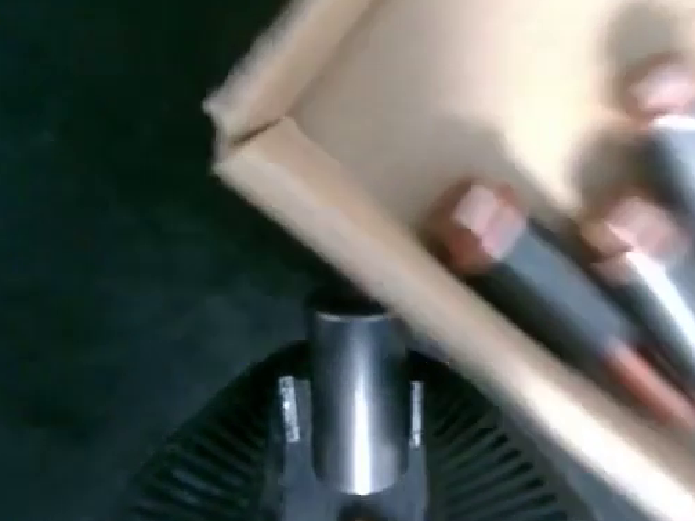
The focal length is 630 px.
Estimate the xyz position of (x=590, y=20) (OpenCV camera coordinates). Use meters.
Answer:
(0.056, -0.056, 0.143)

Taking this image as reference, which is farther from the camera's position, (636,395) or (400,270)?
(636,395)

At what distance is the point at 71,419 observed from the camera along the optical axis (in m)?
0.17

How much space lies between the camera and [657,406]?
0.15 meters

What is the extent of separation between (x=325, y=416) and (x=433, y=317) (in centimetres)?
2.9

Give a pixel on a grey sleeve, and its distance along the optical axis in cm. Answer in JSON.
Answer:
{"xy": [351, 426], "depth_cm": 12.0}

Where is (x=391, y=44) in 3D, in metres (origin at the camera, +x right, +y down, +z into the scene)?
(0.010, -0.050, 0.145)

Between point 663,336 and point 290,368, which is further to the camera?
point 663,336

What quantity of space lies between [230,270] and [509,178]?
72 millimetres

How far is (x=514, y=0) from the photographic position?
0.467 feet

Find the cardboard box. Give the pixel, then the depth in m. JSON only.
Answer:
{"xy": [355, 239], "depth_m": 0.110}

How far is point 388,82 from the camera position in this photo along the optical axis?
0.15 m

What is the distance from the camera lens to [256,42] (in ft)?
0.47

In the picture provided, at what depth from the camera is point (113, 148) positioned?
0.491ft

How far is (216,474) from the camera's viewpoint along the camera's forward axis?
0.306ft

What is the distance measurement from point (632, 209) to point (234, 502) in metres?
0.11

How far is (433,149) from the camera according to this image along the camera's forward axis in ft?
0.49

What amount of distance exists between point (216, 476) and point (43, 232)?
0.09 m
